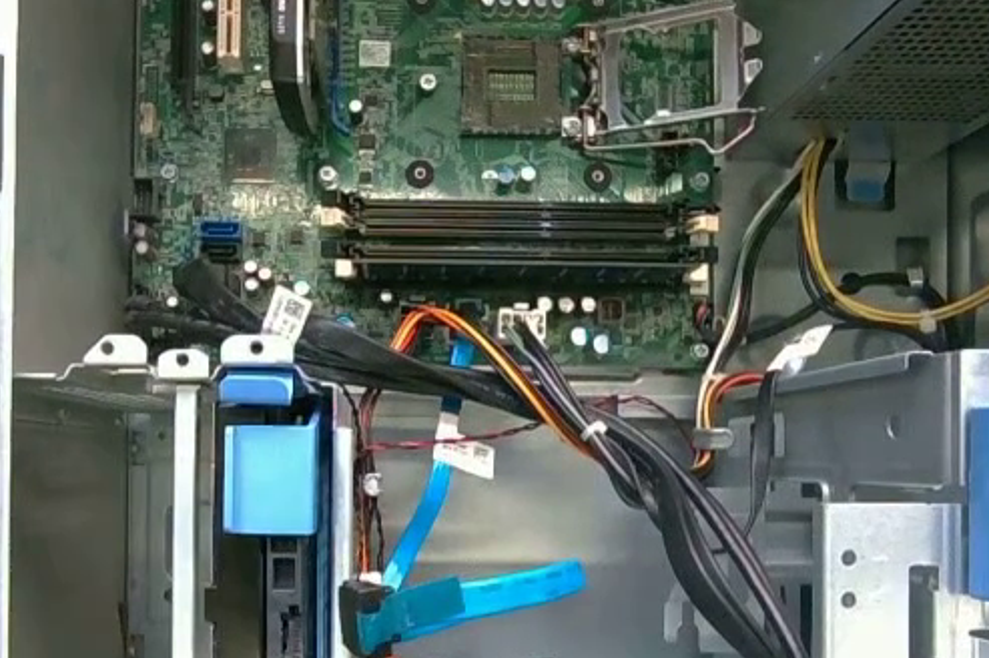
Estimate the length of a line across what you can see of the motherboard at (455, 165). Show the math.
Real size ≈ 24.2 cm
Edges: (135, 163), (713, 167)
Size in the image = √((713 − 135)² + (167 − 163)²) = 578 px
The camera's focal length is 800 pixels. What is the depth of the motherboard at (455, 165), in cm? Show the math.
Distance from the camera = focal length × real size / size in the image = 800 × 24.2 / 578 = 33.5 cm
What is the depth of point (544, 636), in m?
0.350
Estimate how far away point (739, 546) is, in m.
0.246
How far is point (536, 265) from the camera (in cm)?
30.3
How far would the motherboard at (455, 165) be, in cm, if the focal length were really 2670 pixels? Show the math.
Distance from the camera = focal length × real size / size in the image = 2670 × 24.2 / 578 = 111.8 cm
